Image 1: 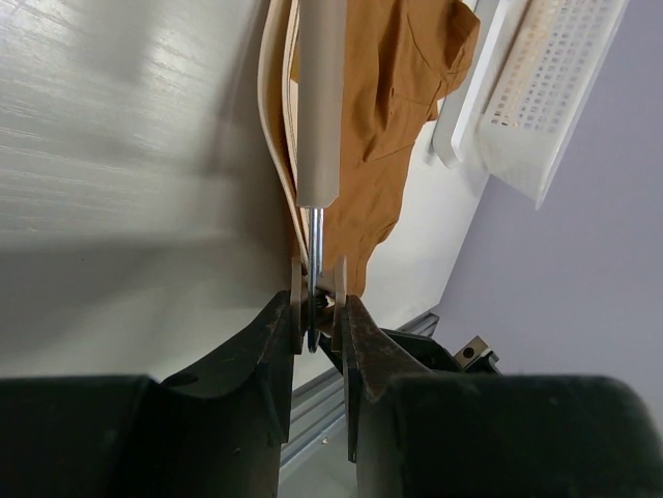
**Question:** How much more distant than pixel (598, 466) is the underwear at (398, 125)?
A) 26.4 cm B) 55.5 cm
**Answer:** A

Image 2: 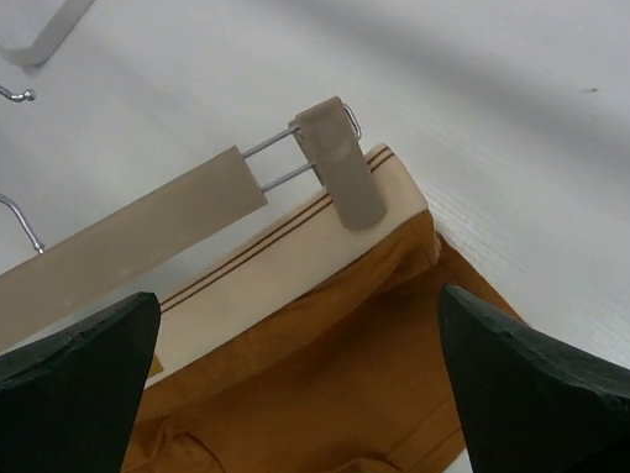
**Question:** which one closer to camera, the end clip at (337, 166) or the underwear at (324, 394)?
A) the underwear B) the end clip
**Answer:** B

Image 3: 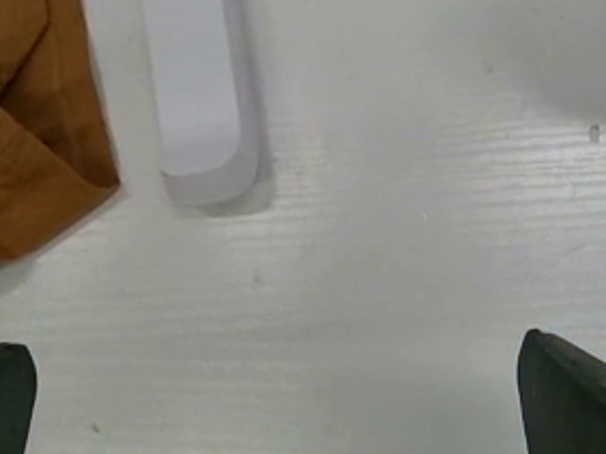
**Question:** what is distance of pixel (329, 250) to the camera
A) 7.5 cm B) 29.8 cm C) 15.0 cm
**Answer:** B

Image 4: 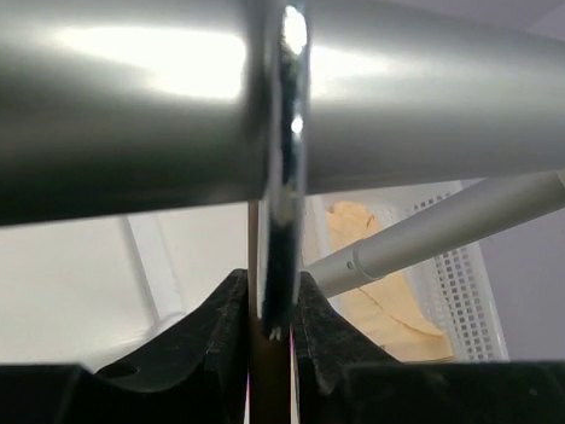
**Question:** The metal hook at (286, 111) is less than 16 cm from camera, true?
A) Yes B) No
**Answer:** A

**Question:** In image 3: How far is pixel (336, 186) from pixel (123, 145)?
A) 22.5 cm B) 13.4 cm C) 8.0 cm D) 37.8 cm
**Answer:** C

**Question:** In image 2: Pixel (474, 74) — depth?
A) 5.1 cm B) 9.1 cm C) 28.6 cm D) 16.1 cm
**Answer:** C

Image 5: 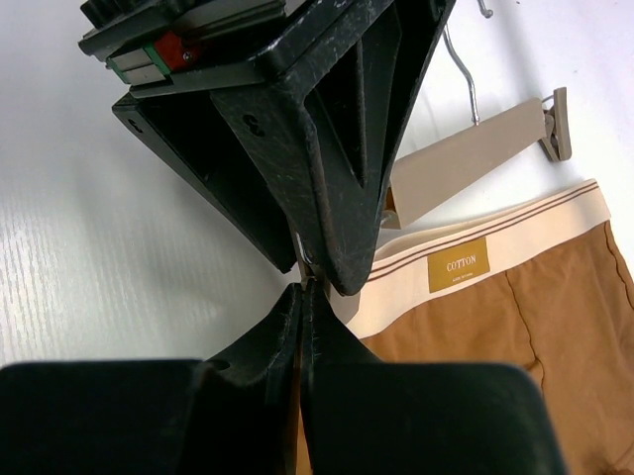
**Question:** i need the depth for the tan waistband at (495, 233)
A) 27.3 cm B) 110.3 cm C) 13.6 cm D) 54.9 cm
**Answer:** A

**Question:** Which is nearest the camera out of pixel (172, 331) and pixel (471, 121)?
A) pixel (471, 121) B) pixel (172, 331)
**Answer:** B

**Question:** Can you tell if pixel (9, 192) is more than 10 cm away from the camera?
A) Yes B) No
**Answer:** A

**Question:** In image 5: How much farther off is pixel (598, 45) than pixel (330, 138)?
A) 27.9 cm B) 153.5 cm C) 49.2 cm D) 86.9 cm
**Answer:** A

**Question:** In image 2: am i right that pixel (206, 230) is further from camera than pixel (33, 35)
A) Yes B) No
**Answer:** B

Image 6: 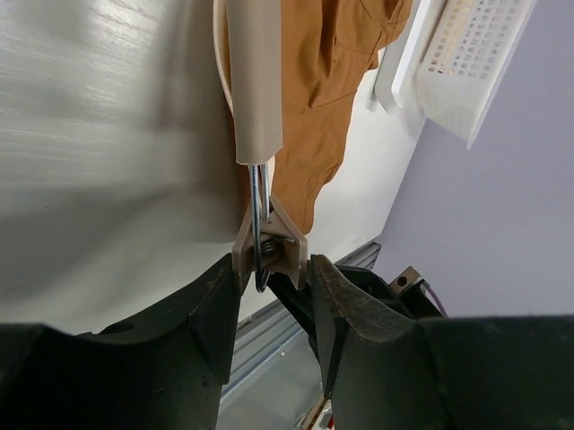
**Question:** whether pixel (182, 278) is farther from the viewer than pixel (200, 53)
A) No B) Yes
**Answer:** B

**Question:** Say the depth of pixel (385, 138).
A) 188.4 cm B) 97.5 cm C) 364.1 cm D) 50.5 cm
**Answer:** D

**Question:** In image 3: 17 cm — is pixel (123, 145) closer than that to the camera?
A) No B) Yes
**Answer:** A

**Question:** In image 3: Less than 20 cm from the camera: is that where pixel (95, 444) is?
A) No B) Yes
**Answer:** A

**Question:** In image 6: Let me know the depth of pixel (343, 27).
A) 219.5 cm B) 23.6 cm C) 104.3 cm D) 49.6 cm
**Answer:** B

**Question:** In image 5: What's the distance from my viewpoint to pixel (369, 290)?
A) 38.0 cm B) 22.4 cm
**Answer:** B

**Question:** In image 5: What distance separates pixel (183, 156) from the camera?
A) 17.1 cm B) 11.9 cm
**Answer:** B

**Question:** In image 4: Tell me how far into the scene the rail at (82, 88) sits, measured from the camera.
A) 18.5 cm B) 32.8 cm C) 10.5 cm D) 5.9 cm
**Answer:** D

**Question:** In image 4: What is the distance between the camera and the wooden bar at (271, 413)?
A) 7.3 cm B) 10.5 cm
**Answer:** B

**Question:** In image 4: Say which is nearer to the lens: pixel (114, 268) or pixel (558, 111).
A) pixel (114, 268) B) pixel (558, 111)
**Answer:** B

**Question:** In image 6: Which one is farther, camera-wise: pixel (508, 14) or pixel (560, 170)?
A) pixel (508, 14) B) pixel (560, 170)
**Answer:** B

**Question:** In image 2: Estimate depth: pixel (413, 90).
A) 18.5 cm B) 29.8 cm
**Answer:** B

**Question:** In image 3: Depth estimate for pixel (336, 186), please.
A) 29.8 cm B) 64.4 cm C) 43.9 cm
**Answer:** A

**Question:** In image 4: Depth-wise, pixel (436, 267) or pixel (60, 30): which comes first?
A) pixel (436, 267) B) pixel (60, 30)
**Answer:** B

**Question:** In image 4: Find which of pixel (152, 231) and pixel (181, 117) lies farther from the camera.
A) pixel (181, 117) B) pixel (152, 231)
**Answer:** B

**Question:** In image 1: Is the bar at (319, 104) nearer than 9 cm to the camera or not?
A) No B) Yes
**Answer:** A

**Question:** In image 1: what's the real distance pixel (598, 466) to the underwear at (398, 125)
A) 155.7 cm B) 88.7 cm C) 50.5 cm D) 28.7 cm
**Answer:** D

